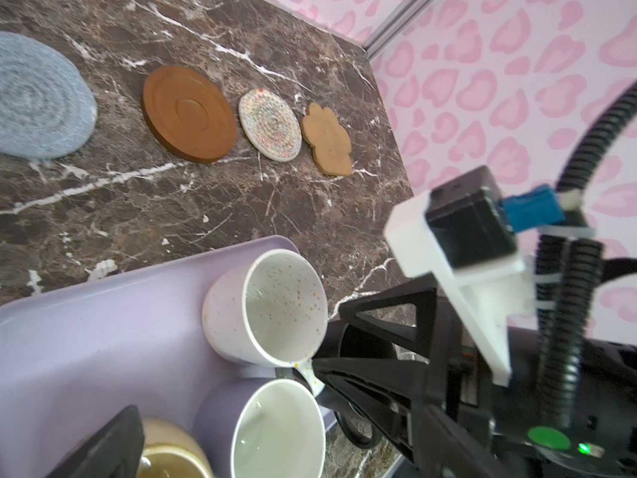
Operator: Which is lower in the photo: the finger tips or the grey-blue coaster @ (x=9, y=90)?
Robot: The finger tips.
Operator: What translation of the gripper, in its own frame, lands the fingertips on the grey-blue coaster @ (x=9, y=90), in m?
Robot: Left by 0.216 metres, up by 0.096 metres and forward by 0.209 metres.
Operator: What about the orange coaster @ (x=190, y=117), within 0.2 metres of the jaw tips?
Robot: No.
